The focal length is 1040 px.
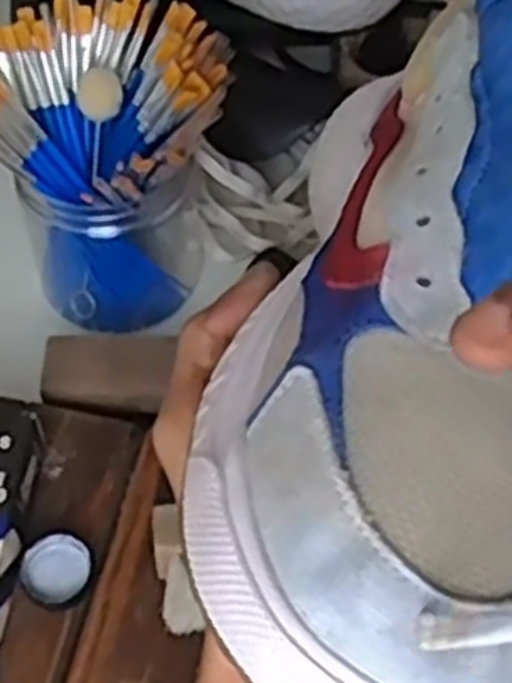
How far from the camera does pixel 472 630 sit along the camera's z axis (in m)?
0.20

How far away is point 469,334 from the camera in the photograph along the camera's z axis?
0.559ft

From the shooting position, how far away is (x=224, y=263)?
0.57m

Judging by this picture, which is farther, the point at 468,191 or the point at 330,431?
the point at 468,191

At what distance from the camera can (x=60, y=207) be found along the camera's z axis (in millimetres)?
484

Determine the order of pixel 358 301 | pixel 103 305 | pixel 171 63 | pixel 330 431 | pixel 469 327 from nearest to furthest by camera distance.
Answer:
pixel 469 327, pixel 330 431, pixel 358 301, pixel 171 63, pixel 103 305

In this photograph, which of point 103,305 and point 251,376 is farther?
point 103,305

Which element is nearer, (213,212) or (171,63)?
(171,63)

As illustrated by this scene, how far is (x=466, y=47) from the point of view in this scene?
283mm

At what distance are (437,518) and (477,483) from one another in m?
0.02

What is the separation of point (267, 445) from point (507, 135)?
10.0 cm

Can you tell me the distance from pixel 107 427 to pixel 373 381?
251mm

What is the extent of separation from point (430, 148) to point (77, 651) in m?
0.26

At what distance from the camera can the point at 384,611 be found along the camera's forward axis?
207 mm

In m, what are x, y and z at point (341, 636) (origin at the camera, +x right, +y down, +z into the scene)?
(0.017, 0.057, 0.207)

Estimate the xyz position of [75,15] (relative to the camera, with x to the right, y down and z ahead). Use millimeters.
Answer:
(-86, -156, 490)

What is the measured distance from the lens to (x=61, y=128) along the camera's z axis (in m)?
0.50

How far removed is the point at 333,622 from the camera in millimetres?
207

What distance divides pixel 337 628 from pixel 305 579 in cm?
1.2

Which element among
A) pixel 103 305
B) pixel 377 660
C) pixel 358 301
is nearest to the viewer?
pixel 377 660

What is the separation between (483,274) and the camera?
0.826 feet

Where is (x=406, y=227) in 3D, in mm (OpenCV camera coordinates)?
(38, -29, 262)

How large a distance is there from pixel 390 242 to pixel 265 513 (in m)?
0.08
